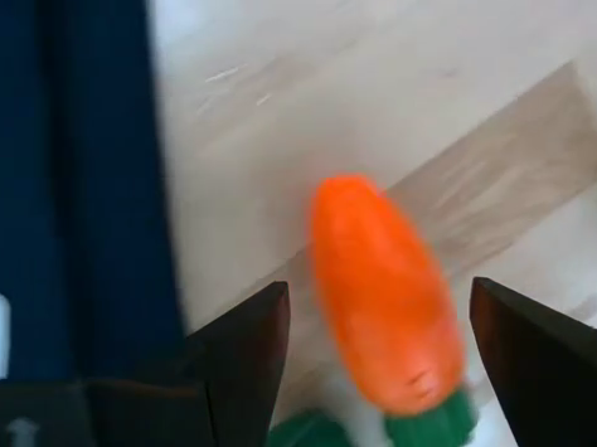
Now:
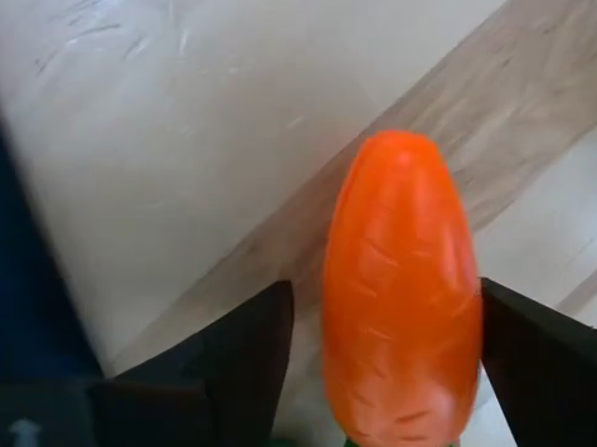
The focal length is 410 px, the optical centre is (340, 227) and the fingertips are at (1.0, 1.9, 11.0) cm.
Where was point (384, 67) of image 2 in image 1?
[413, 137]
